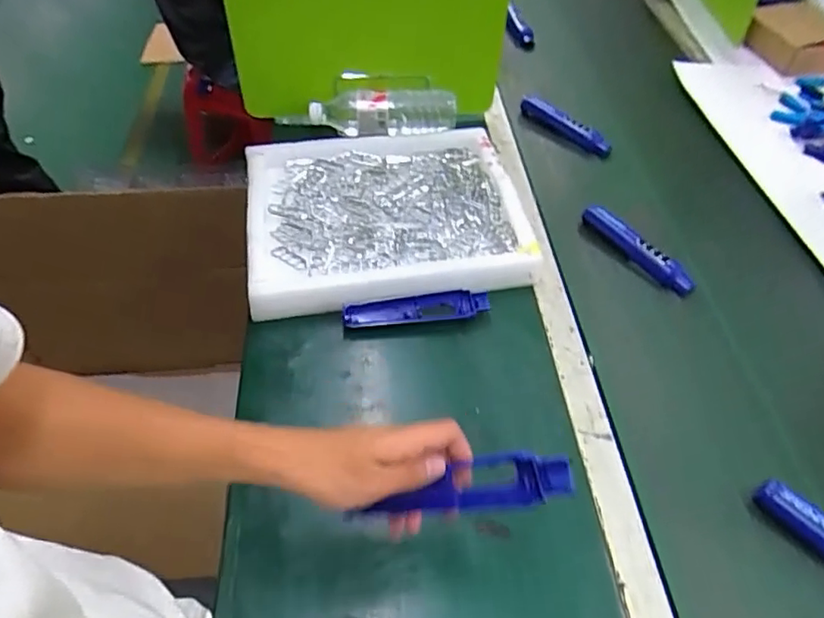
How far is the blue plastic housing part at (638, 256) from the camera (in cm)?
78.8
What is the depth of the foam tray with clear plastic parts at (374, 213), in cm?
78.2
